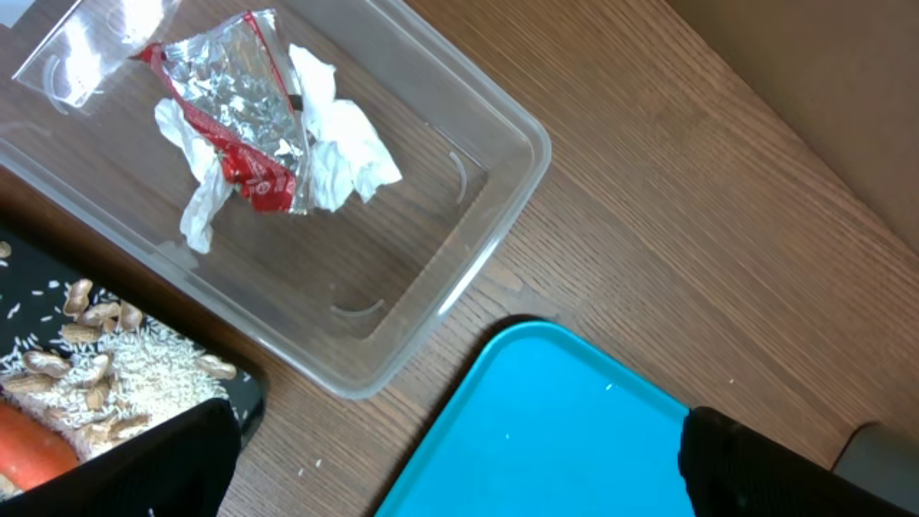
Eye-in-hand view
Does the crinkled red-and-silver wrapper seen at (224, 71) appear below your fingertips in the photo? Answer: No.
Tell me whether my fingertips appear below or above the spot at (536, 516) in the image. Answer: The fingertips appear above the spot at (536, 516) in the image.
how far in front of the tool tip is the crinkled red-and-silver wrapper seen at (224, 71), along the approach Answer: I'd say 22.0 cm.
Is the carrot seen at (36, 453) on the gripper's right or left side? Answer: Left, judging by the image.
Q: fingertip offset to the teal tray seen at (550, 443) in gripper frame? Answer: Approximately 7.0 cm right, 21.8 cm down and 19.4 cm forward.
